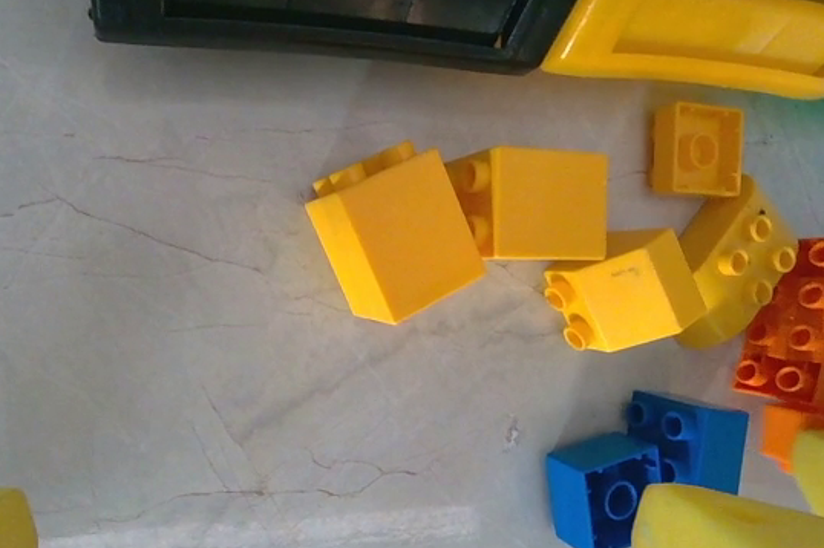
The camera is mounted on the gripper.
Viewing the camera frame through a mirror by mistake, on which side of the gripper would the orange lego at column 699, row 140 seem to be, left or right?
left
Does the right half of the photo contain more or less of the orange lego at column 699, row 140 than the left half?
more
